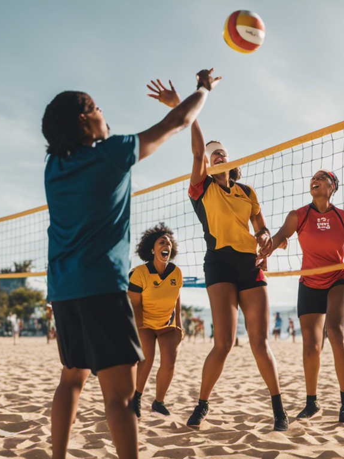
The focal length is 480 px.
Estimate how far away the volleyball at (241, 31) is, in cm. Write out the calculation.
Endpoints: (244, 10), (244, 53)
Real span ≈ 27.9 cm
Apparent span = 53 - 10 = 43 px
Distance = focal length × real span / apparent span = 480 × 27.9 / 43 = 311.4 cm
